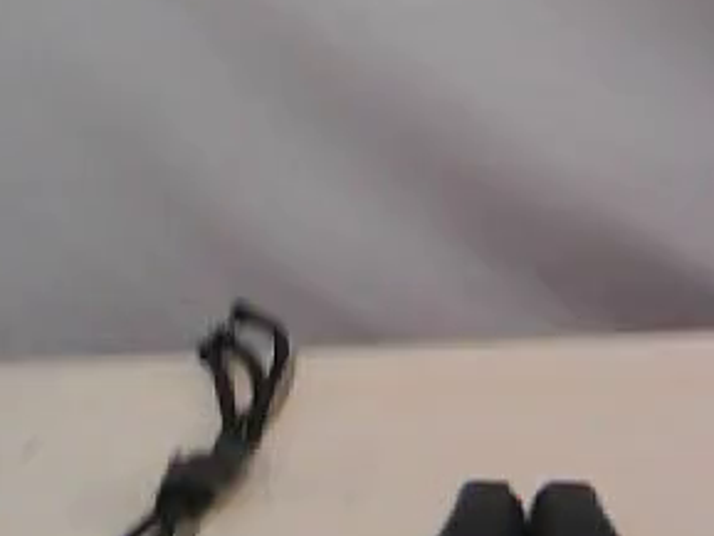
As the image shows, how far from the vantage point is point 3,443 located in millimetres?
692

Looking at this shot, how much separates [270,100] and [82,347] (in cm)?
34.9

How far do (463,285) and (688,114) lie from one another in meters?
0.244

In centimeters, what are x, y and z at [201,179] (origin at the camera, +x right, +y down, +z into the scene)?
(-12.7, -7.4, 102.8)

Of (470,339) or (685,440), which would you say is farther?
(470,339)

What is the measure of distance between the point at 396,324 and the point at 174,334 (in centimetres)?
21.8

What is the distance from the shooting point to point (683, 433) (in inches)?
21.76

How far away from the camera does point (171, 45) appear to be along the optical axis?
3.166 ft

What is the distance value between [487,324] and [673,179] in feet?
0.700

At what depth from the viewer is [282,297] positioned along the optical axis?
3.509ft

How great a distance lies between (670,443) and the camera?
55.0 centimetres

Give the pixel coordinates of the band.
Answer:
(186,487)

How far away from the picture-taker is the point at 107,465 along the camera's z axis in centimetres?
65.0

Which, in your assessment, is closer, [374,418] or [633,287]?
[374,418]

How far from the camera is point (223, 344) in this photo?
0.708m

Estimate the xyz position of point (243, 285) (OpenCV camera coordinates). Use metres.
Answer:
(-0.098, 0.015, 1.078)

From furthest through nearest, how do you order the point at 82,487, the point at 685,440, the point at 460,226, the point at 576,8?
the point at 460,226, the point at 576,8, the point at 82,487, the point at 685,440

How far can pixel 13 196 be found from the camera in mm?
1102
